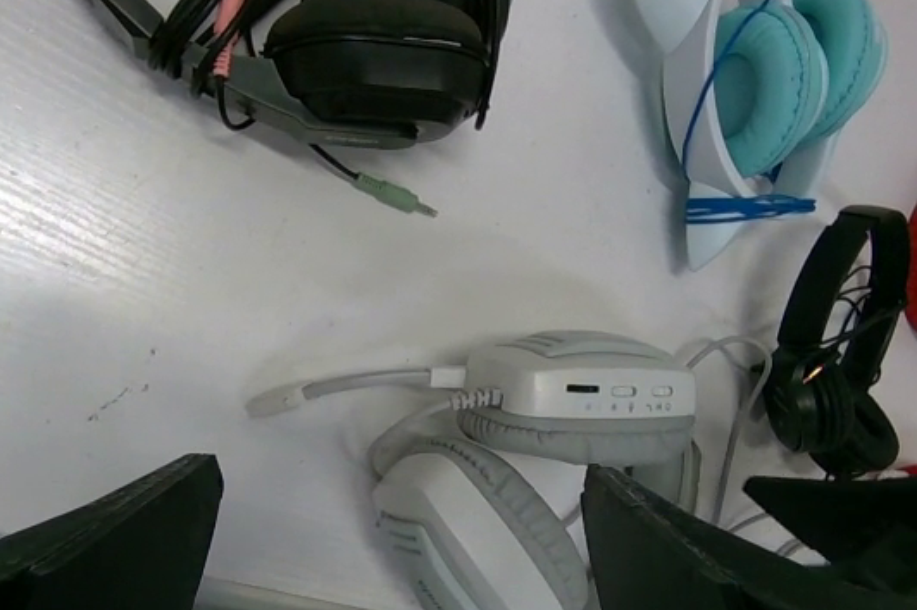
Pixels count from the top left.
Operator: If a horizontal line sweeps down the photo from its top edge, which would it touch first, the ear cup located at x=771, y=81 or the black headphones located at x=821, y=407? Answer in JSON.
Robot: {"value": "the ear cup"}
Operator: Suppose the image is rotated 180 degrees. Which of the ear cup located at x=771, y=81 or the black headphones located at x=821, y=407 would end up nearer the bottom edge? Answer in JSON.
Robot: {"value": "the ear cup"}
